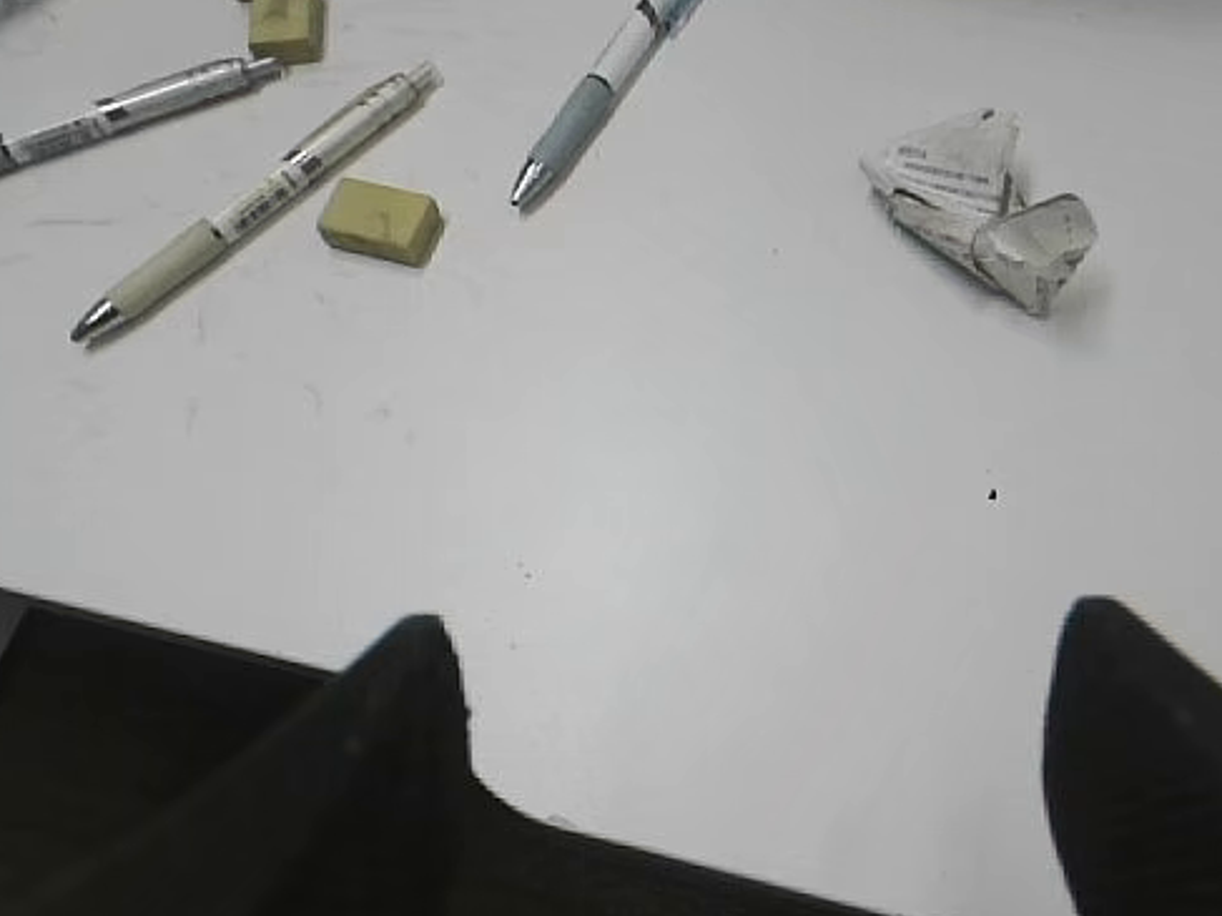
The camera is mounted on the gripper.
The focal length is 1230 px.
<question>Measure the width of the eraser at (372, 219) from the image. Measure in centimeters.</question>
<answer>A grasp on the eraser at (372, 219) requires a jaw opening of about 2 centimetres.</answer>
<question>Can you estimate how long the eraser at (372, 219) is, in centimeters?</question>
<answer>Lengthwise, the eraser at (372, 219) comes in at around 4 centimetres.</answer>
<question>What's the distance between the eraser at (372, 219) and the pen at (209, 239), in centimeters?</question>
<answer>The distance from the eraser at (372, 219) to the pen at (209, 239) is 5 centimetres.</answer>
